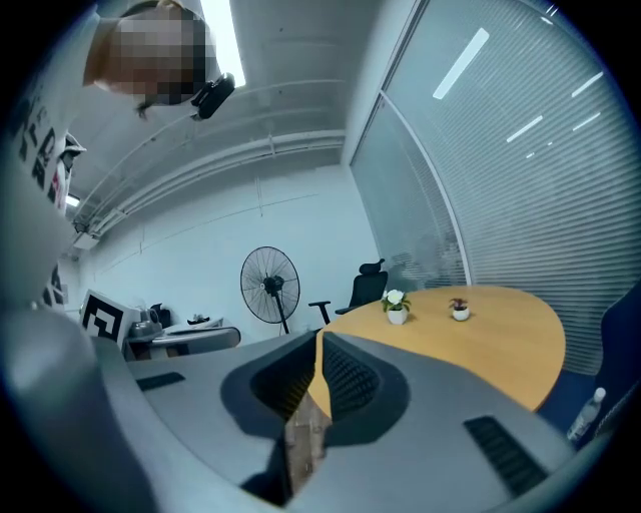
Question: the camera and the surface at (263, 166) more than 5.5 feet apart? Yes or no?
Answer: yes

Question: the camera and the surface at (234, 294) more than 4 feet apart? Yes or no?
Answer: yes

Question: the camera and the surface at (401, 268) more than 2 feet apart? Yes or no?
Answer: yes

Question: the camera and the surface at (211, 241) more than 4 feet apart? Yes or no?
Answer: yes

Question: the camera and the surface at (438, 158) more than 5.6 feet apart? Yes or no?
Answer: no

